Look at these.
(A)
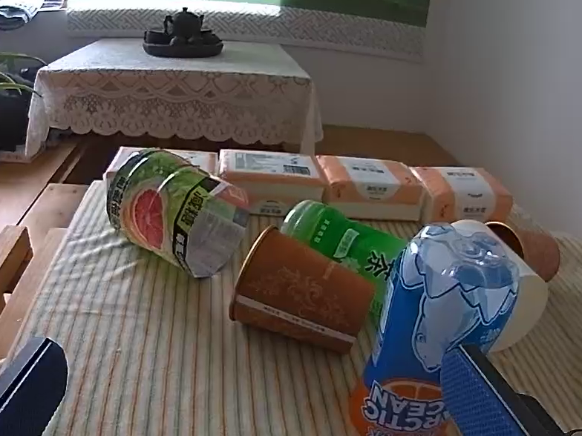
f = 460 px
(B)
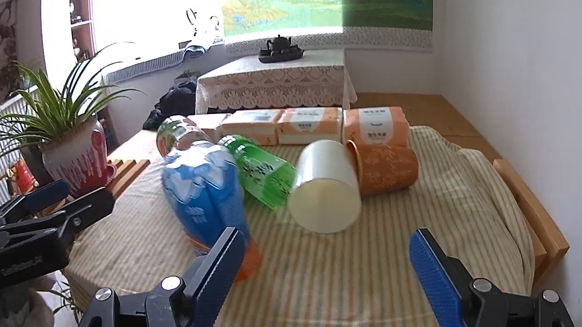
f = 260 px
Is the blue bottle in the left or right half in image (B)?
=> Left.
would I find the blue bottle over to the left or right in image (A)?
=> Right.
